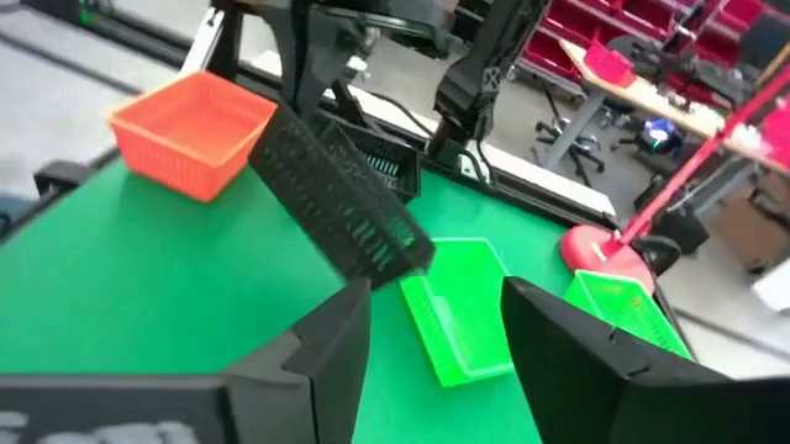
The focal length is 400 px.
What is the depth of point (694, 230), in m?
2.375
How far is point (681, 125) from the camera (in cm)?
201.9
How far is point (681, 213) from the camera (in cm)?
243.7
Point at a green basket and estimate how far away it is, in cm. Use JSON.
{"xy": [451, 296], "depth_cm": 43.9}
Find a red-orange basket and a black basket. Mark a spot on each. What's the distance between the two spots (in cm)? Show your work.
Red-orange basket: at (188, 130), depth ≈ 46.9 cm
Black basket: at (363, 230), depth ≈ 25.2 cm
Gap across the image ≈ 25.2 cm
Depth gap = 46.9 − 25.2 = 21.7 cm
Straight-line distance = √(gap across the image² + depth gap²) = √(25.2² + 21.7²) = 33.3 cm
